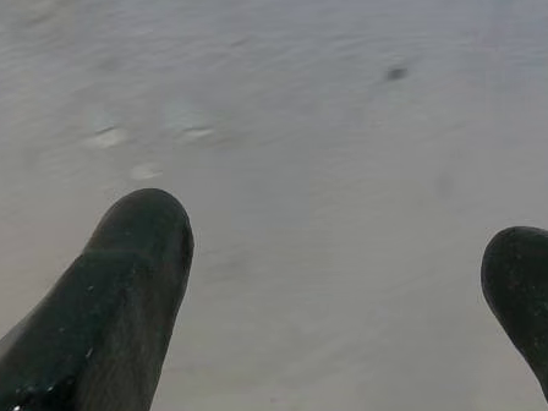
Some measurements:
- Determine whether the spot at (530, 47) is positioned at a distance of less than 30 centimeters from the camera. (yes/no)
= yes
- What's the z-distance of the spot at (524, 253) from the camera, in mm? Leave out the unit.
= 88
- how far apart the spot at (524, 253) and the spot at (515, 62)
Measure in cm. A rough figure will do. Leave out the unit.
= 20
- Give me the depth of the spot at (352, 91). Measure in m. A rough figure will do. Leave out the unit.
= 0.25
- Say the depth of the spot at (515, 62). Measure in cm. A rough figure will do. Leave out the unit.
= 25
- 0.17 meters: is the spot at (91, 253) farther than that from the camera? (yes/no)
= no
